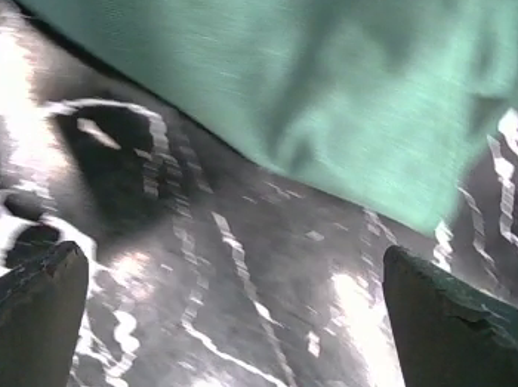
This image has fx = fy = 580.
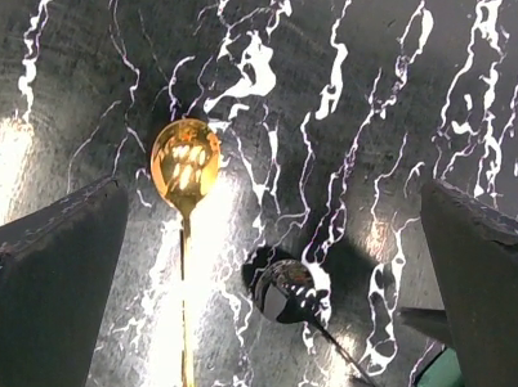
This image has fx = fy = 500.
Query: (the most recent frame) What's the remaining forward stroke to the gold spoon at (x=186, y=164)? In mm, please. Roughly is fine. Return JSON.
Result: {"result_mm": 76}
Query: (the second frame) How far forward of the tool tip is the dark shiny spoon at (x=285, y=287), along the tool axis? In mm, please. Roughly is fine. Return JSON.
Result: {"result_mm": 46}
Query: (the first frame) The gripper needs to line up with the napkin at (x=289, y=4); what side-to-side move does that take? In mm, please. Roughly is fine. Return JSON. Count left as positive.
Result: {"left_mm": -15}
